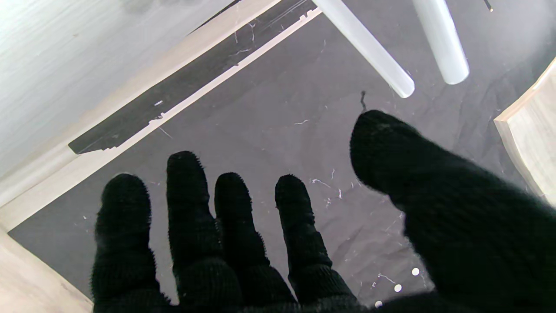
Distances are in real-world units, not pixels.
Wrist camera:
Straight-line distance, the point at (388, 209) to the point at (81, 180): fifty-eight centimetres.
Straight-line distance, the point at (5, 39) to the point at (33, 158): twenty-six centimetres.
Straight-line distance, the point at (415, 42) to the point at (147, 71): fifty-three centimetres.
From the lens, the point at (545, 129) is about fifty-nine centimetres away.
